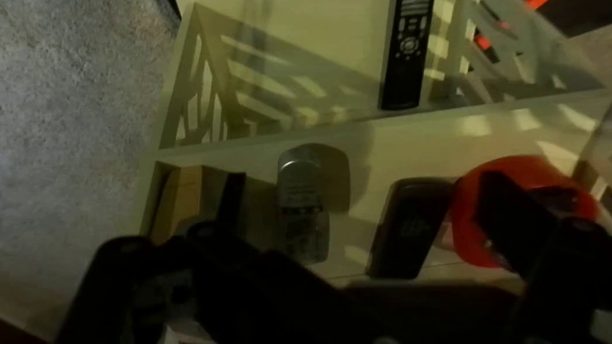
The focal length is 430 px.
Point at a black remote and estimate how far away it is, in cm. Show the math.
Pixel: (399, 94)
Opposite edges: (391, 35), (427, 40)
Apparent size = √((427 − 391)² + (40 − 35)²) = 36 px
Actual size ≈ 5.4 cm
Distance = focal length × actual size / apparent size = 430 × 5.4 / 36 = 64.5 cm
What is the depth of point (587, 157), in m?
0.362
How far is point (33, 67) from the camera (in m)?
1.283
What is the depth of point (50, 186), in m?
1.604
